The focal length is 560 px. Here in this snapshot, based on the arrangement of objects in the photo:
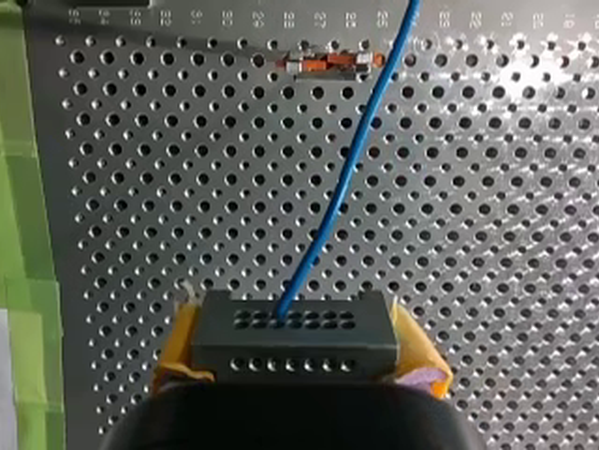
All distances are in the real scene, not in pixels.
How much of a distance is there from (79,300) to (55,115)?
138mm

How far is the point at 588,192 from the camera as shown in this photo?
0.403 m

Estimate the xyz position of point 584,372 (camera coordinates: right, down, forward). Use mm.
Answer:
(223, 115, 445)

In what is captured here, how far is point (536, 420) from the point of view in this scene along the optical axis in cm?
45.6

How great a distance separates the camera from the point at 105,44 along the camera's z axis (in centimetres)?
37.3

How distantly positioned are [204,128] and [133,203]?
76mm

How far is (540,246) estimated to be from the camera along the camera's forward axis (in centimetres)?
41.4

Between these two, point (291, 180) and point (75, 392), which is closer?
point (291, 180)

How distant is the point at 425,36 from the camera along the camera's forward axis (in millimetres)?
373

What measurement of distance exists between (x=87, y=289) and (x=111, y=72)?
161 mm

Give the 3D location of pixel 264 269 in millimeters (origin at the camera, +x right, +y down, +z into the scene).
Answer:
(-26, 33, 418)

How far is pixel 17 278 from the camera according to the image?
420 millimetres

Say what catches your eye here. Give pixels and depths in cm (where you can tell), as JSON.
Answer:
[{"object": "thin blue cable", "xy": [341, 190]}, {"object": "perforated metal table", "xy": [545, 233], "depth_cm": 41.2}]

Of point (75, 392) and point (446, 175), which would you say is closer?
point (446, 175)

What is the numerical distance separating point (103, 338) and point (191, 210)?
0.127 metres

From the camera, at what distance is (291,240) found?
0.412 meters

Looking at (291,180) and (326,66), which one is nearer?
(326,66)

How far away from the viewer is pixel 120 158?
0.395 metres
